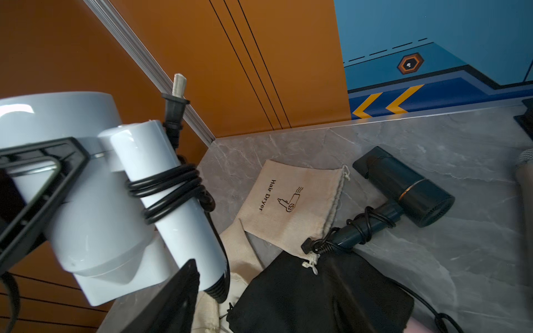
> How far must you still advance to be level with the black hair dryer located at (403, 190)?
~20 centimetres.
> In the left-right direction, how far is the black hair dryer located at (403, 190) from the fingers?
Right: 24 centimetres.
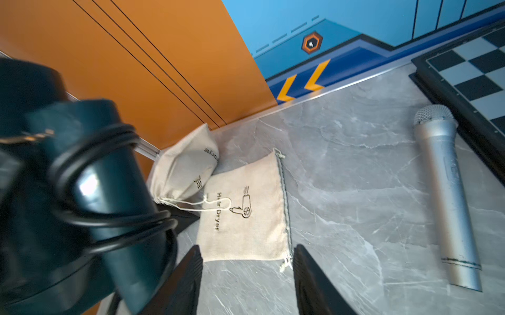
> How far must you still advance to be level with the flat beige bag located at (246, 218)?
~24 centimetres.
> In the left-right direction, how far is the handle located at (117, 190) from the fingers?
Left: 7 centimetres.
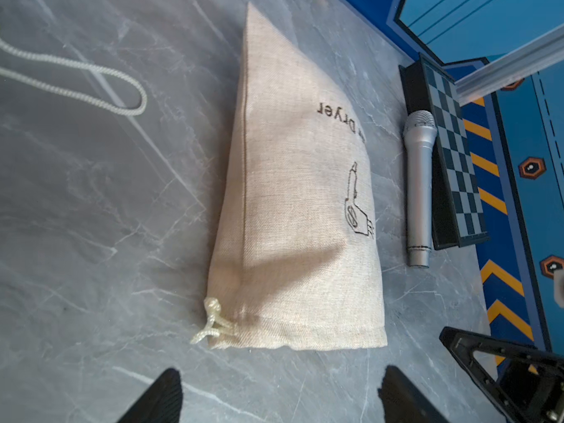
> How far must you still advance to be level with the grey microphone located at (417, 184)?
~34 centimetres.
> In the left-right direction, how far is the white drawstring located at (77, 95) from the fingers?
Left: 13 centimetres.
